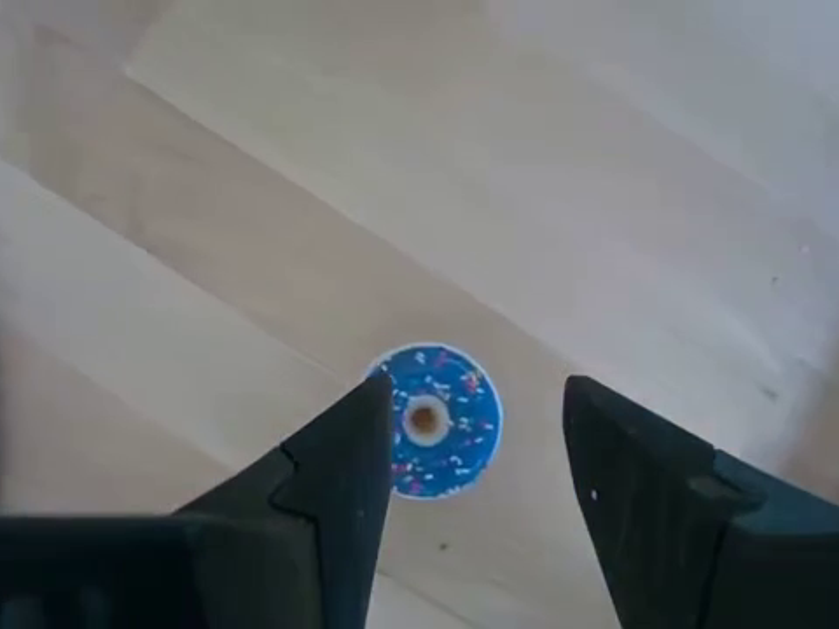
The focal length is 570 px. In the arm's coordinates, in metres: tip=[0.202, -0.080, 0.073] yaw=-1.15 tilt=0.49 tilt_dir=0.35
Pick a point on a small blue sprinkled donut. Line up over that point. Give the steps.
Small blue sprinkled donut: pixel (434, 420)
Where the gripper would land: (458, 399)
Error right in the image ≈ -0.008 m
Error up in the image ≈ -0.006 m
Image right, in the arm's axes = (cos(yaw), sin(yaw)) = (cos(-1.15), sin(-1.15)) = (0.408, -0.913)
Image up, in the arm's axes = (-sin(yaw), cos(yaw)) = (0.913, 0.408)
Move = error right · image right + error up · image up = -0.008 · (0.408, -0.913) + (-0.006) · (0.913, 0.408) = (-0.009, 0.005) m
Target = tip + move = (0.202, -0.080) + (-0.009, 0.005) = (0.193, -0.075) m
Distance to move = √((-0.009)² + 0.005²) = 0.010 m
Already lined up (within 0.02 m)? 0.010 < 0.02, so yes
